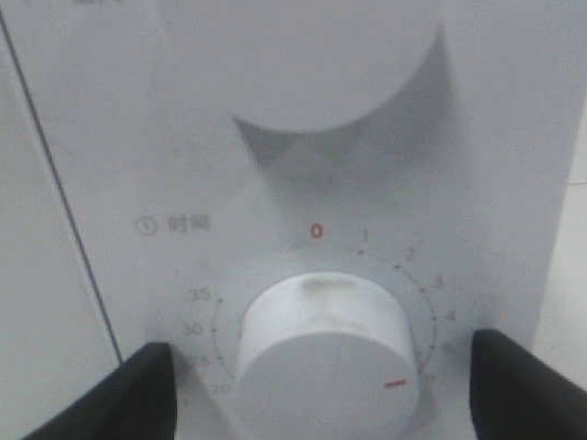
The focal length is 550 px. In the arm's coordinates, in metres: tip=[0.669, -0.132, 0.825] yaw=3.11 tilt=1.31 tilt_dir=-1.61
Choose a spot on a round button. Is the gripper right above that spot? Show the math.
Round button: at (328, 375)
Spot straight below the gripper: (337, 413)
Offset right in the picture ≈ -0.003 m
Offset up in the picture ≈ -0.003 m
Picture right, in the arm's axes = (cos(yaw), sin(yaw)) = (cos(3.11), sin(3.11)) = (-1.000, 0.032)
Picture up, in the arm's axes = (-sin(yaw), cos(yaw)) = (-0.032, -1.000)
Move = offset right × picture right + offset up × picture up = -0.003 × (-1.000, 0.032) + (-0.003) × (-0.032, -1.000) = (0.003, 0.003) m
Goal = tip + move = (0.669, -0.132) + (0.003, 0.003) = (0.672, -0.129) m
Distance to move = √(0.003² + 0.003²) = 0.004 m
Lined up (within 0.02 m)? 0.004 < 0.02, so yes
